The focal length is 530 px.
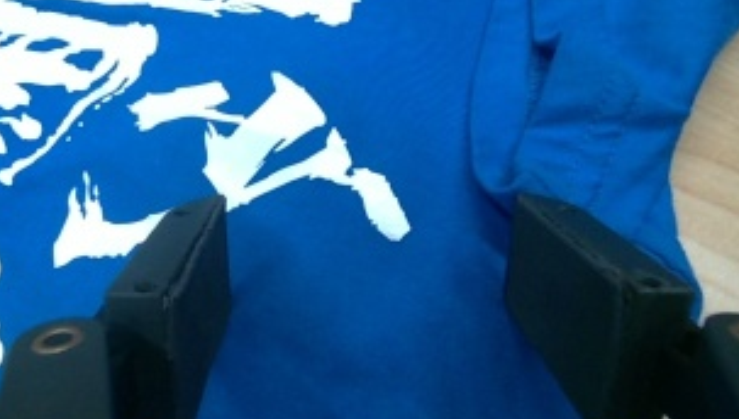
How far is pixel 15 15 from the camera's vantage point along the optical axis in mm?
126

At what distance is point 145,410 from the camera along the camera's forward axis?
63 millimetres

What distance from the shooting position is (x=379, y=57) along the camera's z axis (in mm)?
121

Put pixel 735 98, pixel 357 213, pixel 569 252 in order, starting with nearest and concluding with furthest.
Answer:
1. pixel 569 252
2. pixel 357 213
3. pixel 735 98

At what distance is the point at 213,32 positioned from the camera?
0.12 m

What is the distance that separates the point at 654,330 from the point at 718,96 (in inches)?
3.81

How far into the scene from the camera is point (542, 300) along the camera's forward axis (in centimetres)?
8.3

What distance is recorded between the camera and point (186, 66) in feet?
0.39

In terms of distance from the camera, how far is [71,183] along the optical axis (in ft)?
0.32

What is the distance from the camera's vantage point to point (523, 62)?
121mm

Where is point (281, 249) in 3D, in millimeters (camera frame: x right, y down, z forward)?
(-16, 7, 95)

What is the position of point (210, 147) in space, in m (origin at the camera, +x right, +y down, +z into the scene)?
(-0.032, -0.013, 0.105)

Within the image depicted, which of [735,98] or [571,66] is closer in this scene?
[571,66]

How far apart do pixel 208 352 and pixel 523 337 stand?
2.03 inches

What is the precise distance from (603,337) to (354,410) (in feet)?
0.13

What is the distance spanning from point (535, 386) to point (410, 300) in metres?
0.02

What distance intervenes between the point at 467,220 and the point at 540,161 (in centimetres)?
1.8

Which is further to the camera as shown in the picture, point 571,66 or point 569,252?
point 571,66

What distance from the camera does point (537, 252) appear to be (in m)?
0.09

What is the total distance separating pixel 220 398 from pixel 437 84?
78mm

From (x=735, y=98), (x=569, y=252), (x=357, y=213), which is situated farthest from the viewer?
(x=735, y=98)

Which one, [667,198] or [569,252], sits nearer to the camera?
[569,252]

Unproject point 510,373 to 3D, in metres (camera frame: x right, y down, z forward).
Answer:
(0.023, 0.027, 0.089)
